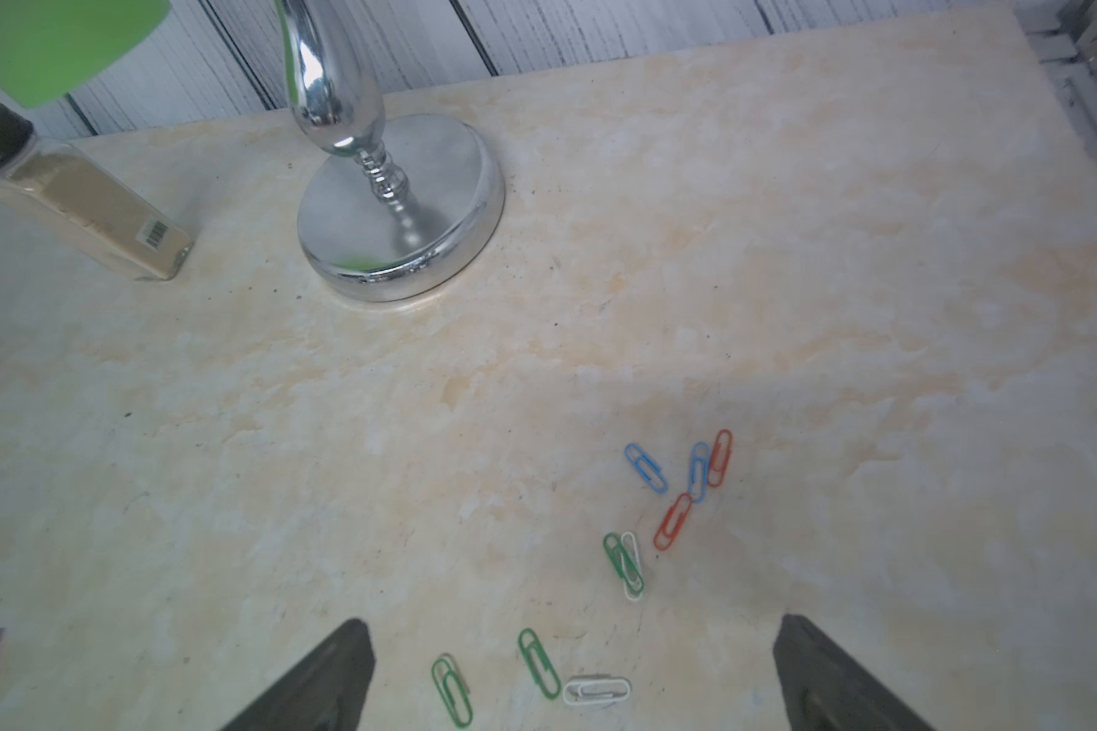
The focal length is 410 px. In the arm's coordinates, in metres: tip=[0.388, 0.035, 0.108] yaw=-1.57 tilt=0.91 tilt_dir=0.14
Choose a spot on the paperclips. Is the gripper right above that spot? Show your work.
Paperclips: at (627, 564)
Going straight down, the gripper lands at: (616, 613)
Offset right in the picture ≈ 0.005 m
Offset up in the picture ≈ 0.018 m
Picture right, in the arm's axes = (cos(yaw), sin(yaw)) = (cos(-1.57), sin(-1.57)) = (0.001, -1.000)
Picture up, in the arm's axes = (-sin(yaw), cos(yaw)) = (1.000, 0.001)
Move = offset right × picture right + offset up × picture up = 0.005 × (0.001, -1.000) + 0.018 × (1.000, 0.001) = (0.018, -0.005) m
New position = tip + move = (0.388, 0.035) + (0.018, -0.005) = (0.406, 0.030) m
Length of the move = √(0.018² + (-0.005)²) = 0.019 m
Lined up (within 0.02 m)? 0.019 < 0.02, so yes
